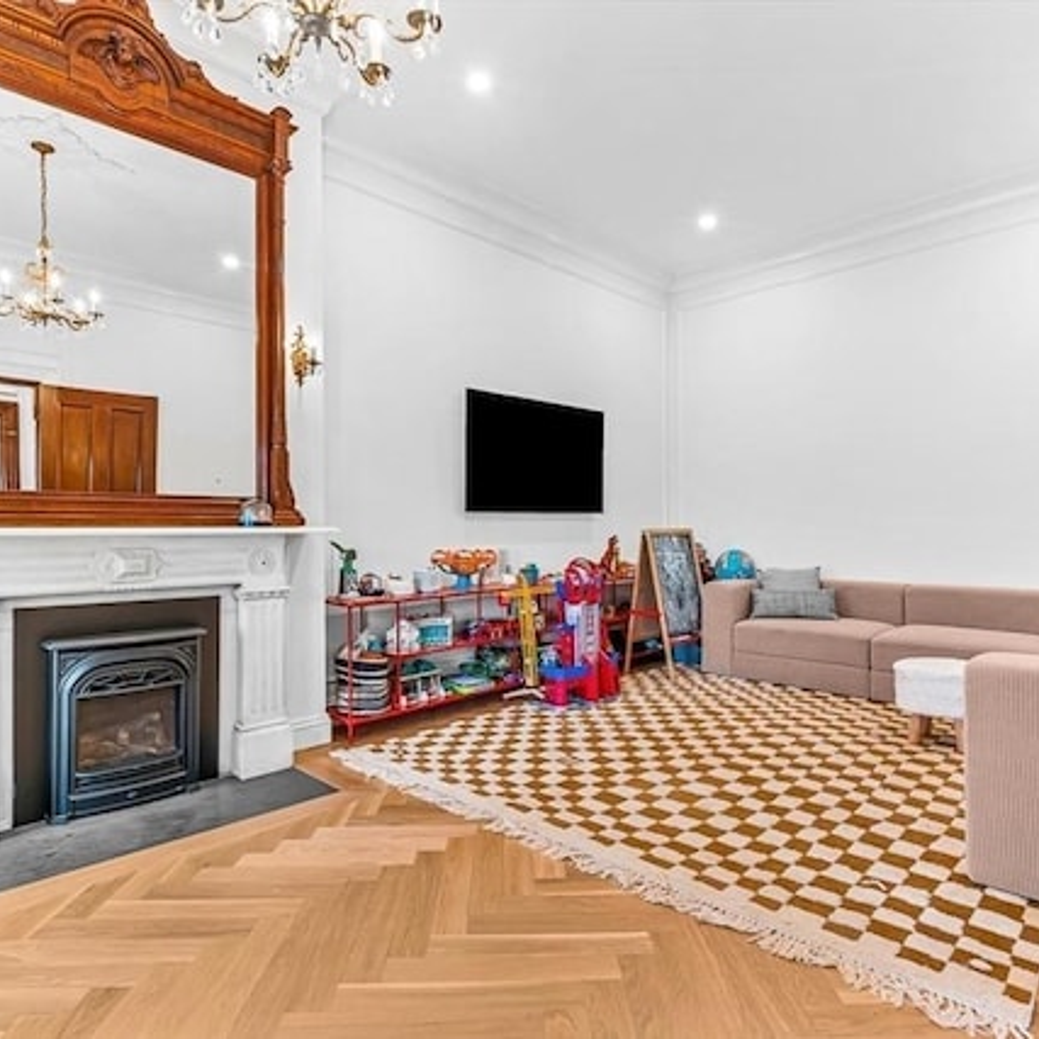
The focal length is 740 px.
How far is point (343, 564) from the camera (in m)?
4.031
